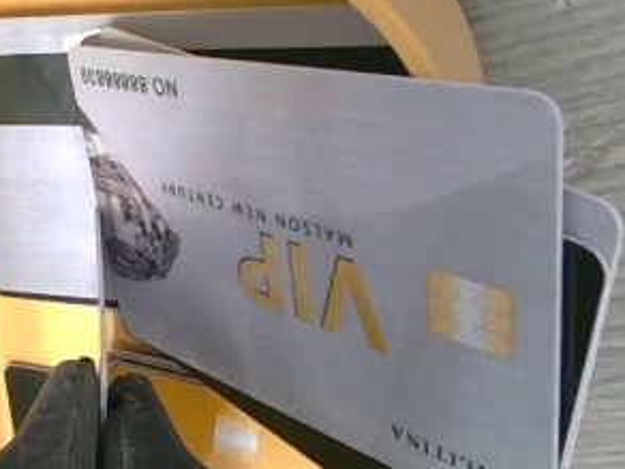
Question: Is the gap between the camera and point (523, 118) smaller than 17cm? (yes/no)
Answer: Yes.

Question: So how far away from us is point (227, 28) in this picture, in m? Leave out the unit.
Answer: 0.137

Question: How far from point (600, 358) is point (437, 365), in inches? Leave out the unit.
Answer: 2.6

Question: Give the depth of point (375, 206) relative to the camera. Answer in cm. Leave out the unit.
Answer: 10.9

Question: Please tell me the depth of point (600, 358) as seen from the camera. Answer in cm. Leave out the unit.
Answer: 16.6

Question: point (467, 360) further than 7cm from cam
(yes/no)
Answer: Yes.

